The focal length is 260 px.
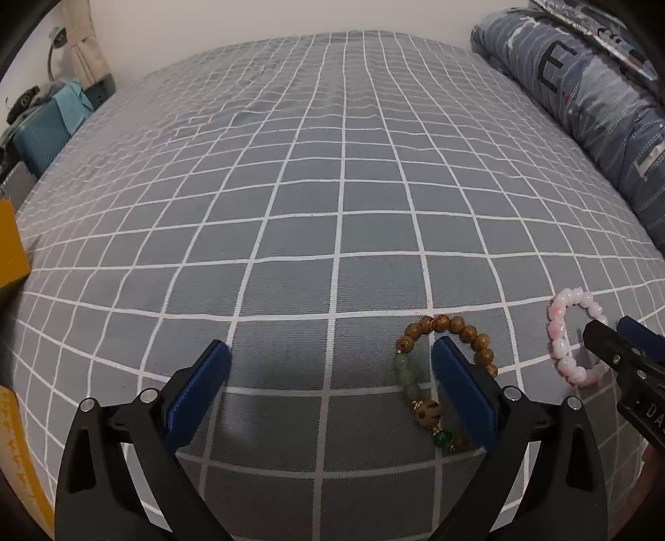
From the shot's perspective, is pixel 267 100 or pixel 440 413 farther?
pixel 267 100

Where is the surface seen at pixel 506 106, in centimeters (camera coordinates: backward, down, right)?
(-34.9, -34.5, 36.6)

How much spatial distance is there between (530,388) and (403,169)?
18.8 centimetres

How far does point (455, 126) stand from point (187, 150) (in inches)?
13.41

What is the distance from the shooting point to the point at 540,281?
0.129 m

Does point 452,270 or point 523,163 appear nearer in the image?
point 452,270

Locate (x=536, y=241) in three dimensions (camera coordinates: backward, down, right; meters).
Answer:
(-0.150, -0.025, 0.160)

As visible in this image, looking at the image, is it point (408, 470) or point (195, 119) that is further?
point (195, 119)

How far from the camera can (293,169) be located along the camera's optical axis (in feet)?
0.659

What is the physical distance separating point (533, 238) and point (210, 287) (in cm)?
23.1

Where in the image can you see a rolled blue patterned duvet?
[594,108]

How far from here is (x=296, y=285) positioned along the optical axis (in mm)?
134

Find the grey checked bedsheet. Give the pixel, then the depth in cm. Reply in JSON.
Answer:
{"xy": [333, 187], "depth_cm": 18.4}

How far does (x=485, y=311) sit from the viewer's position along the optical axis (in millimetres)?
120

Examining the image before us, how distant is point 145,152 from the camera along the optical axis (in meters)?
0.270

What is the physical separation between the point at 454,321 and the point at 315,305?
70 millimetres

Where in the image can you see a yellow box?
(11, 245)

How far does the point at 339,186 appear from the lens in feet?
0.604

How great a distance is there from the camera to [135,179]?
0.224 m

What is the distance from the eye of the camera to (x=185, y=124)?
0.305 meters

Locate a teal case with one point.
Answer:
(42,129)
